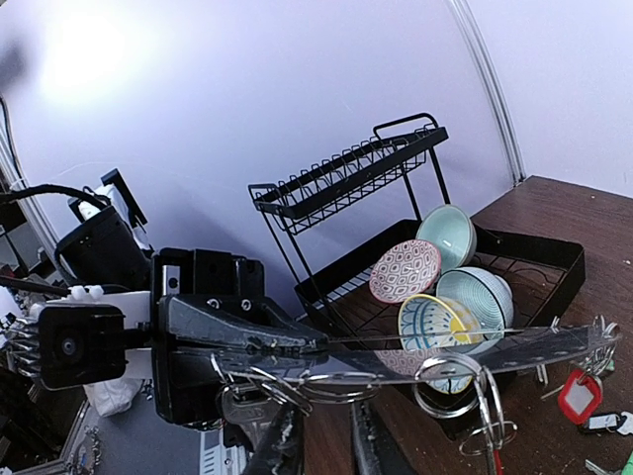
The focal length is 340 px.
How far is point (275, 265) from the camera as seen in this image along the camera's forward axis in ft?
2.187

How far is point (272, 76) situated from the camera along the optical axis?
0.569 m

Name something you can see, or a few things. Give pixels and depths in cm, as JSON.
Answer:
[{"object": "striped dish", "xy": [430, 322], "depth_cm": 38.8}, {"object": "mint-green bowl", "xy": [447, 236], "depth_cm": 52.1}, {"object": "pale blue bowl", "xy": [480, 295], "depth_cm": 34.2}, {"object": "white plate", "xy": [406, 270], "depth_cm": 49.1}]

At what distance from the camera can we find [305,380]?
92mm

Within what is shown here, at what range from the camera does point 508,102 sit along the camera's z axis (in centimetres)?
65.6

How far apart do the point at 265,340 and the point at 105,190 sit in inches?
15.44

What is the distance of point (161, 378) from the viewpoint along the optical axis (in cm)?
15.2

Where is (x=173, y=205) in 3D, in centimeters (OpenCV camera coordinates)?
(-27.6, -5.5, 58.8)

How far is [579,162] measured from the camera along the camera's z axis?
1.778 feet

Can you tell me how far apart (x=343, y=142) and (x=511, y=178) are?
0.459m

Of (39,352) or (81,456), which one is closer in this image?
(39,352)

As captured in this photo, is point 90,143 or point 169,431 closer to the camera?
point 169,431

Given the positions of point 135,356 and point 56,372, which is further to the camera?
point 135,356

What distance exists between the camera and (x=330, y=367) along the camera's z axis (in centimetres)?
10.4

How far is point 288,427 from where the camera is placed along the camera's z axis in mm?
76

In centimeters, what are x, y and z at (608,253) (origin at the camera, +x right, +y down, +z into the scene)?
(43.5, 2.9, 37.9)

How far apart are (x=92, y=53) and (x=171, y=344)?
610 mm

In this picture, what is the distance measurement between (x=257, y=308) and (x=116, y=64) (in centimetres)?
57.7
